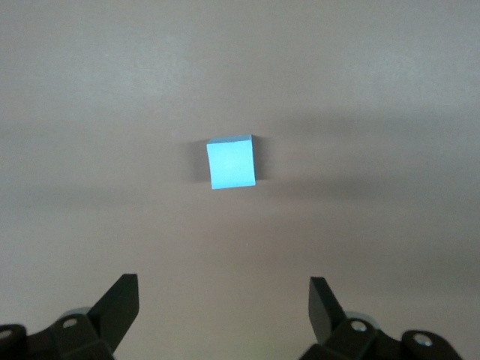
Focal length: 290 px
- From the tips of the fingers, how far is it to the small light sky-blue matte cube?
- 9 inches.
